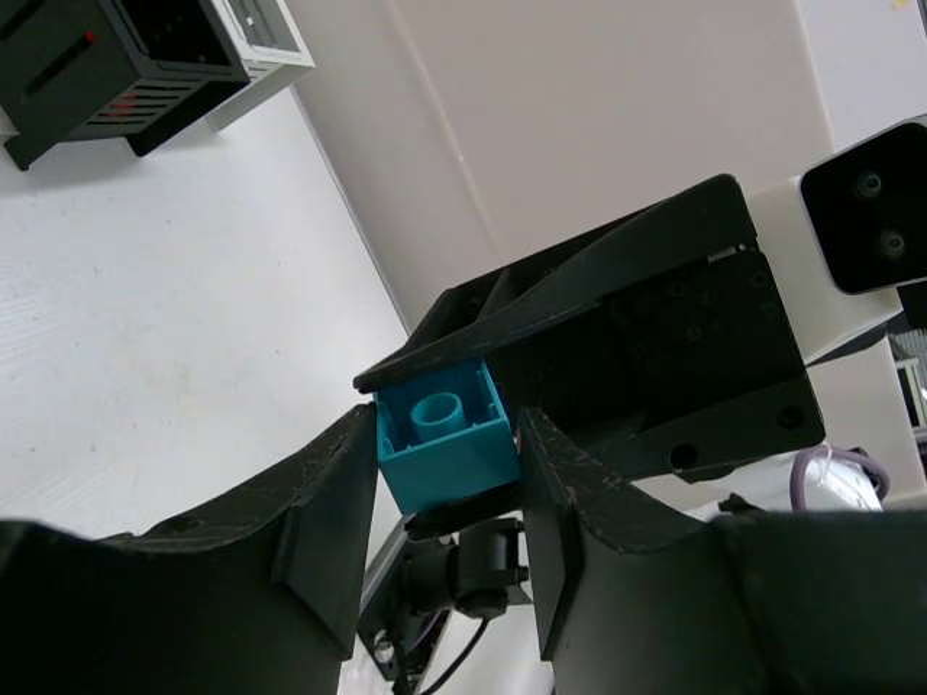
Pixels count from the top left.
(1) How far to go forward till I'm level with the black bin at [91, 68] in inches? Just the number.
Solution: 10.4
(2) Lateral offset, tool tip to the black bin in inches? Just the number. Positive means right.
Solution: -8.6
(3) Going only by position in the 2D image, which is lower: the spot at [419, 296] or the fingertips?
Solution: the fingertips
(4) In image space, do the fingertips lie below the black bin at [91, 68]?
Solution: yes
